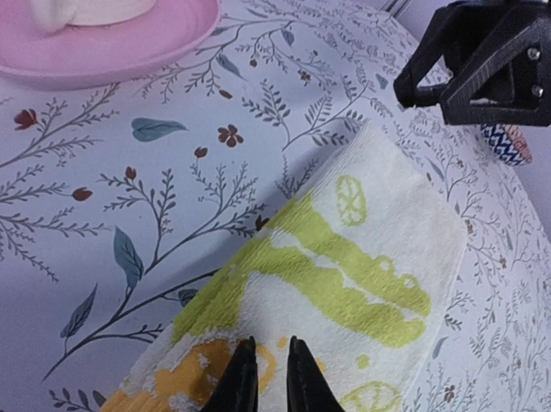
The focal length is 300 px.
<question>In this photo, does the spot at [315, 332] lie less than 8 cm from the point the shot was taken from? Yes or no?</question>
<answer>no</answer>
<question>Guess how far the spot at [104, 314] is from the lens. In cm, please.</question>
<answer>10.7</answer>
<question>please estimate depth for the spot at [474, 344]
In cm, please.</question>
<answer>18.9</answer>
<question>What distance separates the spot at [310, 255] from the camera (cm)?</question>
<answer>14.3</answer>
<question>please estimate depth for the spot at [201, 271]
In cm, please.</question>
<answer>13.4</answer>
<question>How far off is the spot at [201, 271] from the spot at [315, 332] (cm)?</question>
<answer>6.1</answer>
